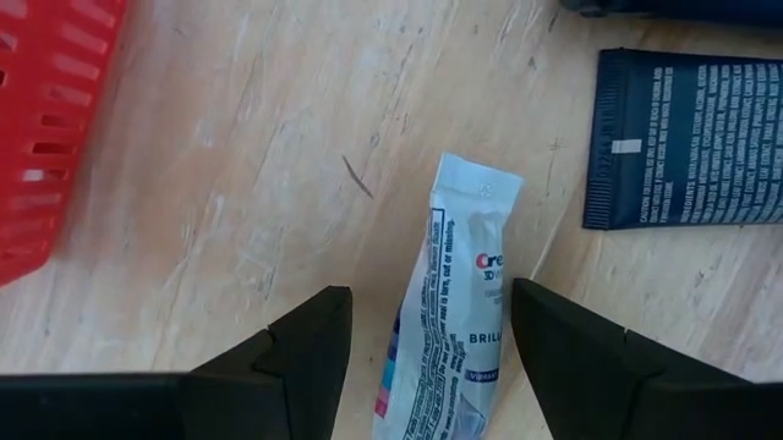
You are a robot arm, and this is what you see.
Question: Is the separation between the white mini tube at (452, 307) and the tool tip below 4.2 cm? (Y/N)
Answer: Y

